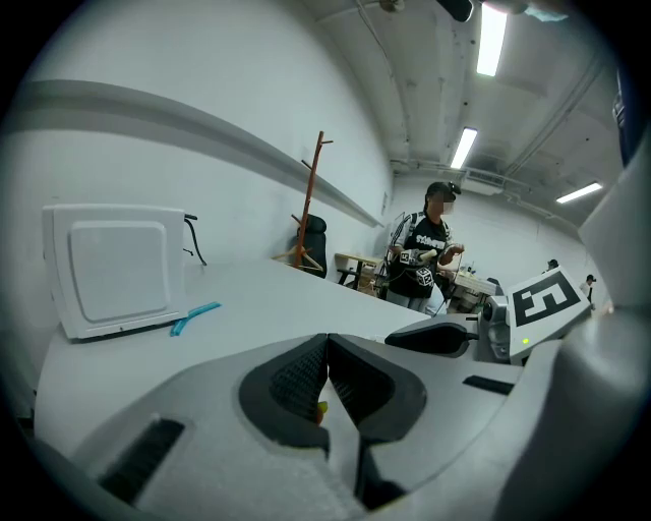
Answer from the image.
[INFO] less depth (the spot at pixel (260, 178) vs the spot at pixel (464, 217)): the spot at pixel (260, 178)
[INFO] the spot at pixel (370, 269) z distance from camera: 3.4 meters
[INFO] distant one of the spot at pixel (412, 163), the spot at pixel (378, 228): the spot at pixel (378, 228)
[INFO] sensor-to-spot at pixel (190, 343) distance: 0.2 meters
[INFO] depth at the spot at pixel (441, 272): 2.9 meters
